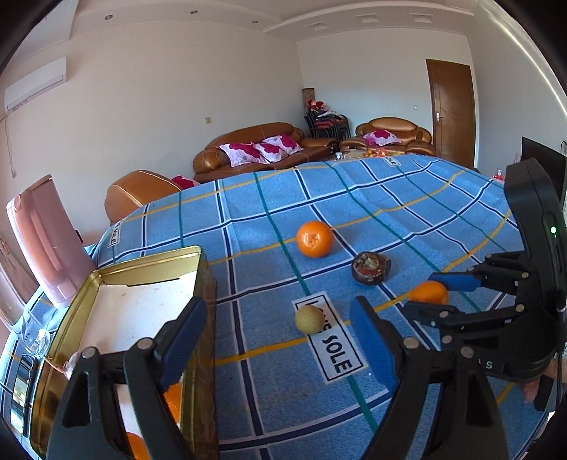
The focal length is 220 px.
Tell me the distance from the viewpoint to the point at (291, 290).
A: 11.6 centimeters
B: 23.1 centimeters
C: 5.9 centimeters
B: 23.1 centimeters

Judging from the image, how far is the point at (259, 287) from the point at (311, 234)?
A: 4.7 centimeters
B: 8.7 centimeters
B: 8.7 centimeters

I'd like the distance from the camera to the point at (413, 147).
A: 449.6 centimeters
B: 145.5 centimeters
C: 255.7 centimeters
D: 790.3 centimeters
C: 255.7 centimeters

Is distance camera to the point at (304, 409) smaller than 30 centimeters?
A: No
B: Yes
B: Yes

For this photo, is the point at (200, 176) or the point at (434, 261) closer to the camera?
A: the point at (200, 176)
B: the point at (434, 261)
B: the point at (434, 261)

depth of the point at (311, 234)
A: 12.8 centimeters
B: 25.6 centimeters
B: 25.6 centimeters

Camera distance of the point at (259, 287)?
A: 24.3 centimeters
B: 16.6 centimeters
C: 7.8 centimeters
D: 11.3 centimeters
A: 24.3 centimeters

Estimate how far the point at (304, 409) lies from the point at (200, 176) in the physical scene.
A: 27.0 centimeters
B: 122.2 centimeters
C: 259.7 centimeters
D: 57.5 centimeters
C: 259.7 centimeters

